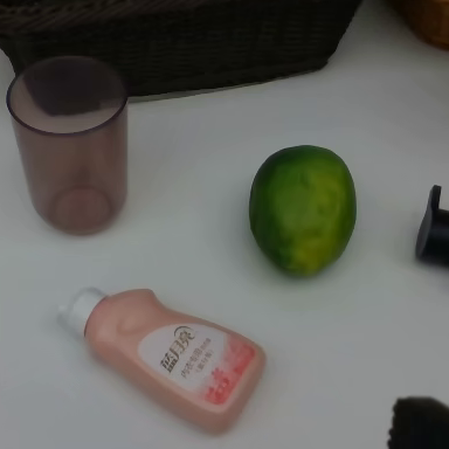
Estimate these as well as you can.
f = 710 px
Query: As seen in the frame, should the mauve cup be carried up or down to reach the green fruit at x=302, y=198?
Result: down
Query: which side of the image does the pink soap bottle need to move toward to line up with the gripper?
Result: left
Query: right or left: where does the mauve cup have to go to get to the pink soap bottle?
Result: right
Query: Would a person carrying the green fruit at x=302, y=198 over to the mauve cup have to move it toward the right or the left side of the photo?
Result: left
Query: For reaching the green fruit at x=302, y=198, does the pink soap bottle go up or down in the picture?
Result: up
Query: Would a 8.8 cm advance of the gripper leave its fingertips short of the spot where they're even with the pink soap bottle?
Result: Yes.
